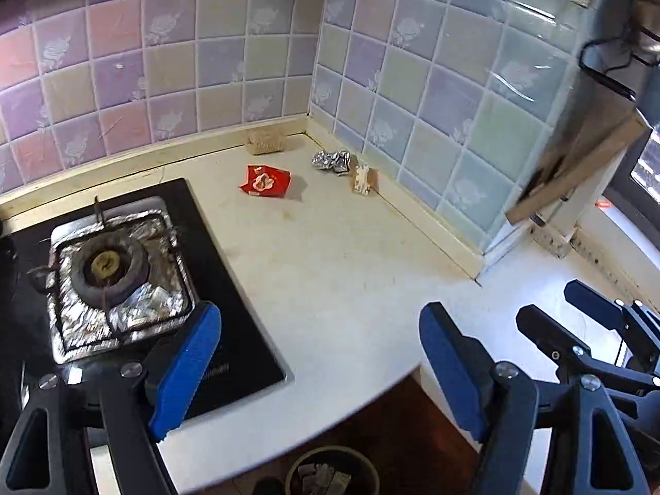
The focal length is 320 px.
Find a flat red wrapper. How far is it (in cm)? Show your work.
Pixel: (266, 181)
Opposite edges: (247, 177), (288, 187)
Size in the image = √((288 − 247)² + (187 − 177)²) = 42 px
Actual size ≈ 7.6 cm
Depth = focal length × actual size ÷ size in the image = 320 × 7.6 ÷ 42 = 57.9 cm
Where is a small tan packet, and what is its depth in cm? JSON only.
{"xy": [362, 179], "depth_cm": 57.2}
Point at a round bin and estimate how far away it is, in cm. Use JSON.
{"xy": [333, 486], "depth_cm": 70.4}
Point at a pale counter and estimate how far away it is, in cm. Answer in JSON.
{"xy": [330, 264], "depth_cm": 46.6}
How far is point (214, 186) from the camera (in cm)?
54.9
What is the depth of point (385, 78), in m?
0.515
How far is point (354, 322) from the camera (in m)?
0.403
